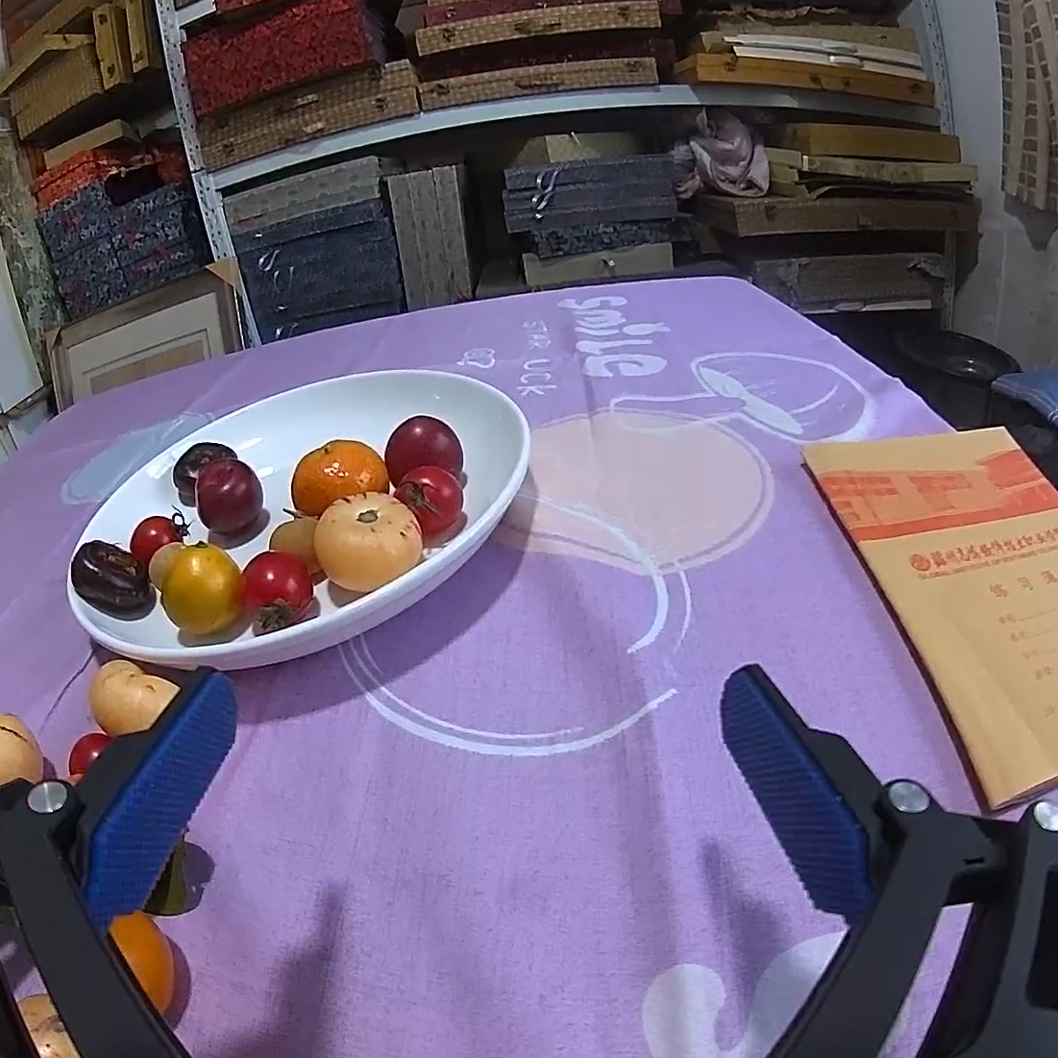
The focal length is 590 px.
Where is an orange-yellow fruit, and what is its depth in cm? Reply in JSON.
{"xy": [344, 467], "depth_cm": 27.0}
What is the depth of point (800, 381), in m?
0.372
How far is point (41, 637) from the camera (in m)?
0.272
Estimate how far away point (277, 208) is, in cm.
123.1
